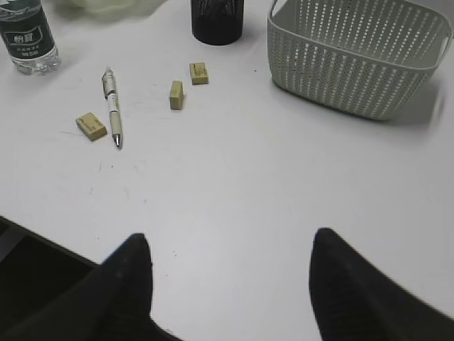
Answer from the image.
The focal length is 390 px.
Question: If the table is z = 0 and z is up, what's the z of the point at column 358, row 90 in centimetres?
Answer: About 4.3 cm

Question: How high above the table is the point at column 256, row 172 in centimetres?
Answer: About 0.0 cm

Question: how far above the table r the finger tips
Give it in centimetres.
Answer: About 22.2 cm

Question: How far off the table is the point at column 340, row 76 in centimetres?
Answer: About 5.6 cm

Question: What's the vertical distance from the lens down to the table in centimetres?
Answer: About 33.3 cm

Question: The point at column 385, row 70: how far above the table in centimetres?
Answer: About 8.0 cm

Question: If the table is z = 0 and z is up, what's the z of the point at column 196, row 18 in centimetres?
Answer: About 2.9 cm

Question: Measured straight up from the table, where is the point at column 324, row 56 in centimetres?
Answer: About 7.6 cm

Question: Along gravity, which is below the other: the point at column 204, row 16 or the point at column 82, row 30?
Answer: The point at column 82, row 30

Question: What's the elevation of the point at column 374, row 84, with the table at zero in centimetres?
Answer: About 5.8 cm

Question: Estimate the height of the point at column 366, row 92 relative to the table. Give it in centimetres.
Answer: About 4.4 cm

